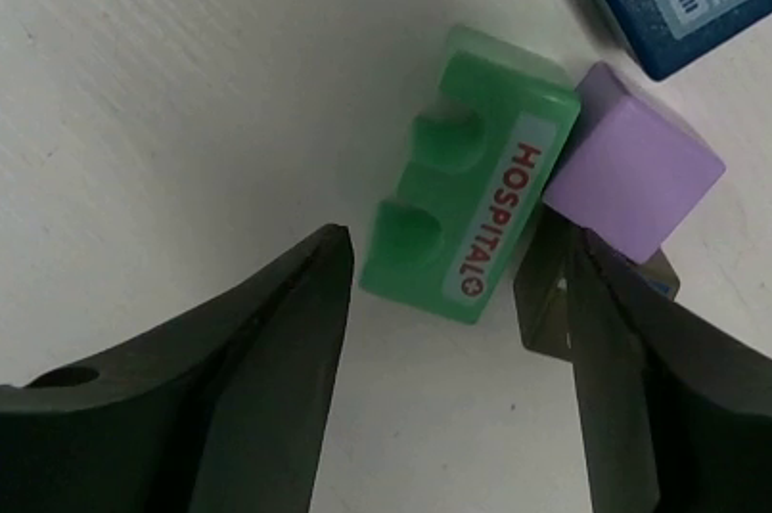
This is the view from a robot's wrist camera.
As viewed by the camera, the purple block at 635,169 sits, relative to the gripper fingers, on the right.
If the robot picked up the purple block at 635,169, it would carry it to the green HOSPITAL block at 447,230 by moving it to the left in the frame.
